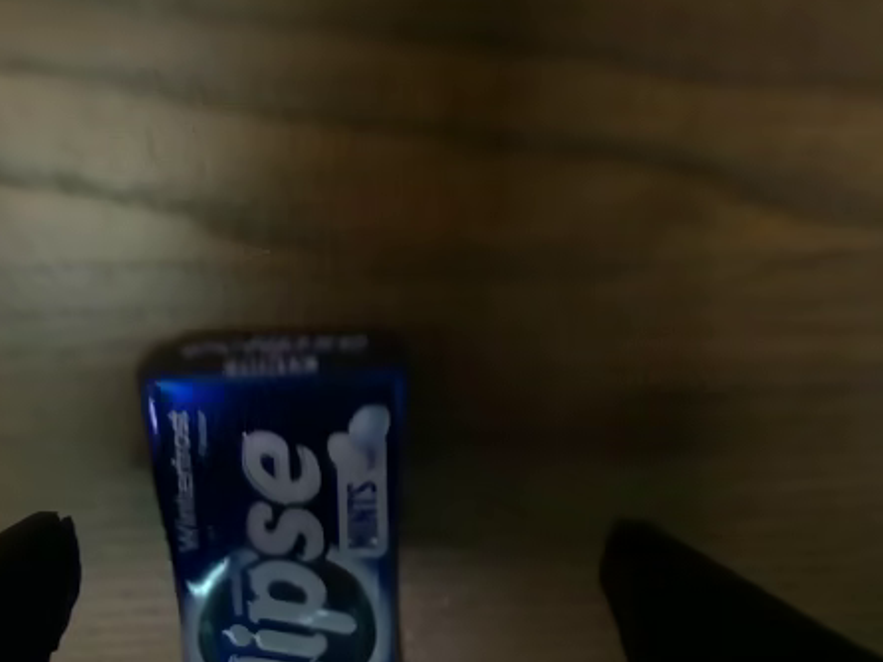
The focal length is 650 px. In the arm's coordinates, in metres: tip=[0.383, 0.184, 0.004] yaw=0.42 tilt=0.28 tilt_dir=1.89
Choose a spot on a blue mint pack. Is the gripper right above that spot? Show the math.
Blue mint pack: at (280, 494)
Where the gripper would land: (349, 520)
Gap right in the picture ≈ -0.010 m
Gap up in the picture ≈ 0.009 m
Picture right, in the arm's axes = (cos(yaw), sin(yaw)) = (cos(0.42), sin(0.42)) = (0.913, 0.408)
Picture up, in the arm's axes = (-sin(yaw), cos(yaw)) = (-0.408, 0.913)
Move = gap right × picture right + gap up × picture up = -0.010 × (0.913, 0.408) + 0.009 × (-0.408, 0.913) = (-0.013, 0.004) m
New position = tip + move = (0.383, 0.184) + (-0.013, 0.004) = (0.370, 0.188) m
Distance to move = √((-0.013)² + 0.004²) = 0.014 m
Lined up (within 0.02 m)? 0.014 < 0.02, so yes
